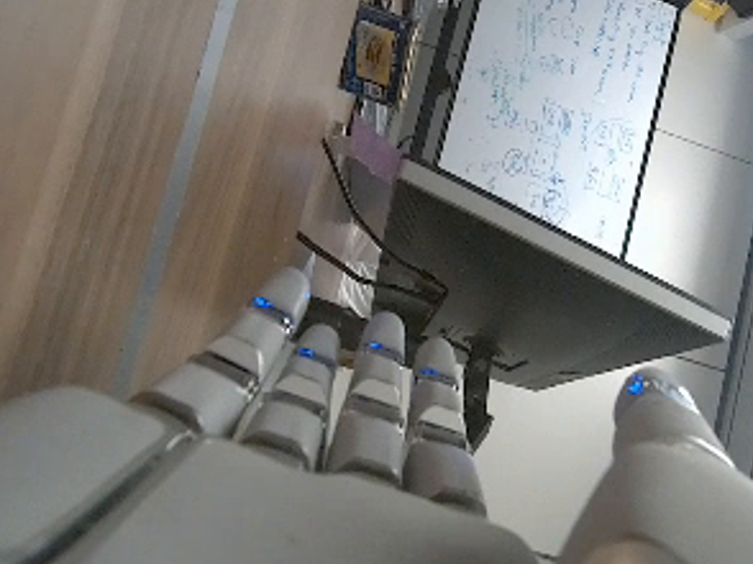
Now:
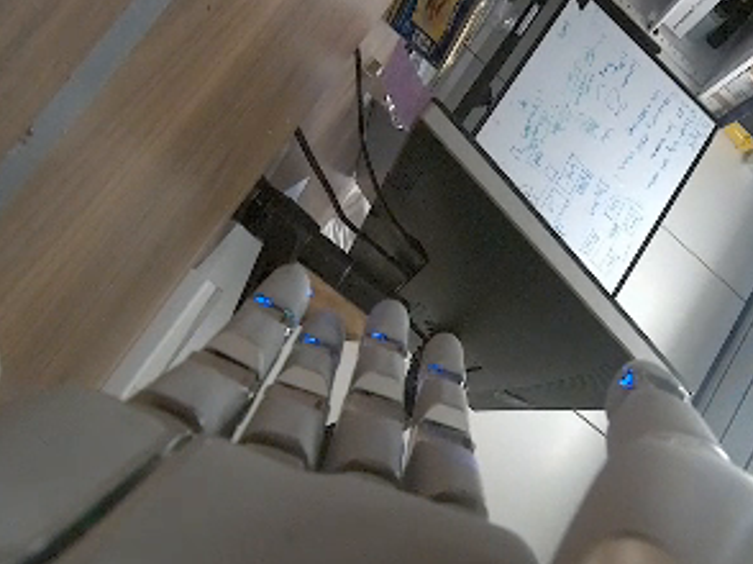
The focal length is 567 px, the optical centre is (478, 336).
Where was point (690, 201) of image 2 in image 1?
[676, 93]
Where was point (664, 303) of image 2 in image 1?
[684, 205]
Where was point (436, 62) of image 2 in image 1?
[392, 103]
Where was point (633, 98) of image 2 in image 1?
[587, 18]
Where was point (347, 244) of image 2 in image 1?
[370, 300]
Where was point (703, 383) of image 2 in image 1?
[747, 265]
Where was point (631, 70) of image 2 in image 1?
out of view
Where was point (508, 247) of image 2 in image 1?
[516, 254]
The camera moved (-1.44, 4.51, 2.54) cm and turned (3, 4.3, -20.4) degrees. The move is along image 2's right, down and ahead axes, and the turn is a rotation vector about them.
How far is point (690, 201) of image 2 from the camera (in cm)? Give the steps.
In image 1: (676, 93)
Lens distortion: small, but non-square pixels can throw off triangulation
Depth ≈ 265.5 cm
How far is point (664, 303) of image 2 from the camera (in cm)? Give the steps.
In image 1: (684, 205)
Lens distortion: small, but non-square pixels can throw off triangulation
Depth ≈ 262.6 cm
